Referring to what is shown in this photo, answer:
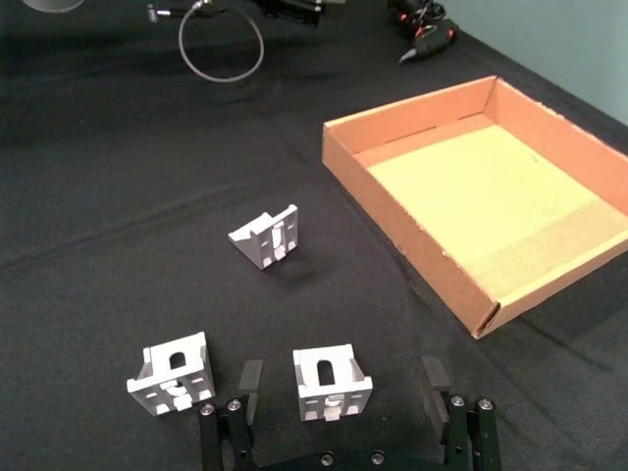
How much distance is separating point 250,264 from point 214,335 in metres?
0.057

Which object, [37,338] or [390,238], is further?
[390,238]

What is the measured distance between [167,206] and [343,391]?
20.7cm

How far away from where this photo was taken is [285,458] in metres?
0.197

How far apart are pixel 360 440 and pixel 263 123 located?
0.298m

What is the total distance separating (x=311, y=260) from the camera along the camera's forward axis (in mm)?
278

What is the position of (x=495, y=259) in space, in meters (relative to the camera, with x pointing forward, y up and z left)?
(0.287, -0.017, -0.135)

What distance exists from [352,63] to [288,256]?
0.311 m

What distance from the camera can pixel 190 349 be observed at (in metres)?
0.222

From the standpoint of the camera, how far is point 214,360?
228 millimetres

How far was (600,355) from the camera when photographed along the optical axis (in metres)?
0.241

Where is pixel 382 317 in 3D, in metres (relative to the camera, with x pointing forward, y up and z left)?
(0.251, -0.053, -0.045)

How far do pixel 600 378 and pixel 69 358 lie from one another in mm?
317

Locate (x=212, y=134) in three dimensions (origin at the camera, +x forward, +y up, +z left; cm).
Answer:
(37.2, 9.8, 9.7)

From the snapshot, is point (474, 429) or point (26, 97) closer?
point (474, 429)

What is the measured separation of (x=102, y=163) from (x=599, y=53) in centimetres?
79.2

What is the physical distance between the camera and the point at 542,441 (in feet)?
0.679

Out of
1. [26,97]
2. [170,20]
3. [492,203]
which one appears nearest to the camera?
[492,203]

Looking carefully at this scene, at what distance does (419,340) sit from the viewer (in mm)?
241

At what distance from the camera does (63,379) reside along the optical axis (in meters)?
0.218

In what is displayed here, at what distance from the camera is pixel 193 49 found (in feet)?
1.578

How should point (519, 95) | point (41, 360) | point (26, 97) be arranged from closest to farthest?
1. point (41, 360)
2. point (519, 95)
3. point (26, 97)
